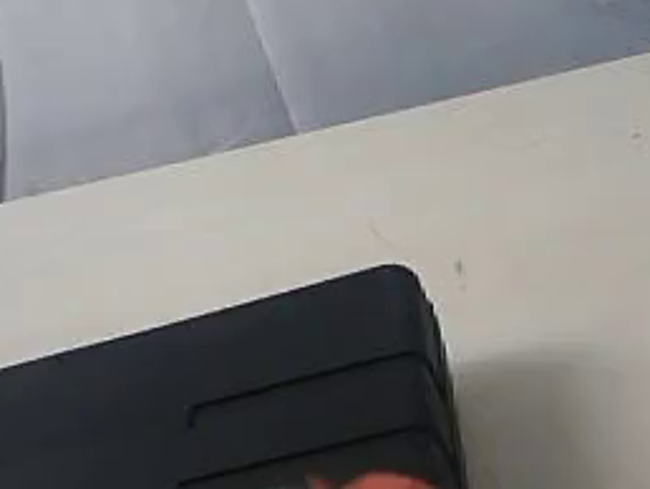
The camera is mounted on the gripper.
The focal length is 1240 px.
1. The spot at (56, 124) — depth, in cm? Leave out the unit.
81.1
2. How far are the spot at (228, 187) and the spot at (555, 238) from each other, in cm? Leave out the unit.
21.4
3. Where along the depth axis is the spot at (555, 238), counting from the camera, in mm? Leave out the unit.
530
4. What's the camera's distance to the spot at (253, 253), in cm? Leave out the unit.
60.3
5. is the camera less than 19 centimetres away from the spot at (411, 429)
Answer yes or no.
no
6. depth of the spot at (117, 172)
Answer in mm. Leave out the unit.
824
